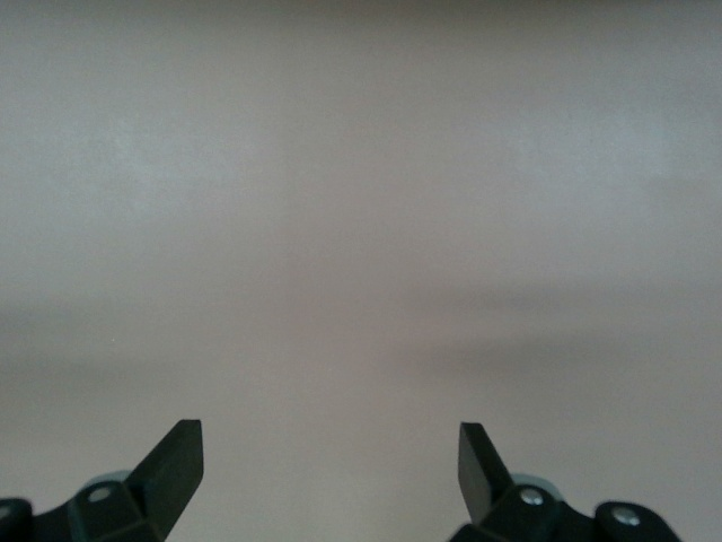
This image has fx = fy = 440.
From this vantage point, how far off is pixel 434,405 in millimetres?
Roughly 585 mm from the viewpoint.
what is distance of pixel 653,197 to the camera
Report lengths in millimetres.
Depth: 558 mm.
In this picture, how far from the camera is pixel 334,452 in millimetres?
It's roughly 588 mm from the lens.
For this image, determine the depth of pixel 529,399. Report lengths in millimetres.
Pixel 529,399 sits about 589 mm away.
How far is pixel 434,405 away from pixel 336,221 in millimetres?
277 mm
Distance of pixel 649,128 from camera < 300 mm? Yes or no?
No.
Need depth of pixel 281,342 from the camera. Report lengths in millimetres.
Maybe 564 mm.
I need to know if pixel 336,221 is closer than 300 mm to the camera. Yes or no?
No.
